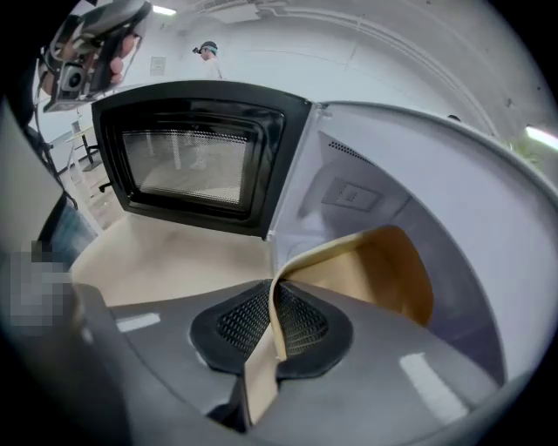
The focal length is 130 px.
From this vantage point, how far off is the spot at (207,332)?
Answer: 4.4 centimeters
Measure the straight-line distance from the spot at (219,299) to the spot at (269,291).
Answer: 4.2 centimeters
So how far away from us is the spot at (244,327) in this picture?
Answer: 7.2 centimeters
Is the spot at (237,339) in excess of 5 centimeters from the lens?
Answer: yes
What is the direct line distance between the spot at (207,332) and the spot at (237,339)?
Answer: 3.3 centimeters
